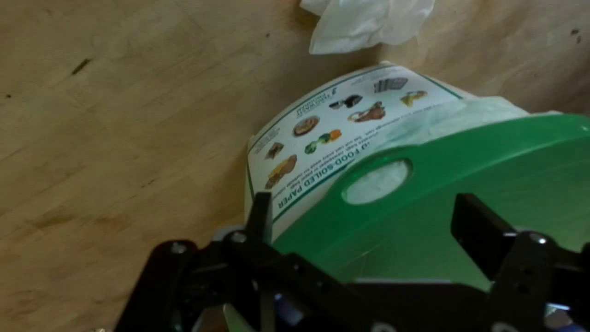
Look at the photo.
The distance between the camera and point [151, 26] comes out to 29 cm.
In the comparison between point [292, 97] and point [338, 275], the closer to the camera is point [338, 275].
Of point [135, 81] and point [514, 55], nearest the camera position is point [135, 81].
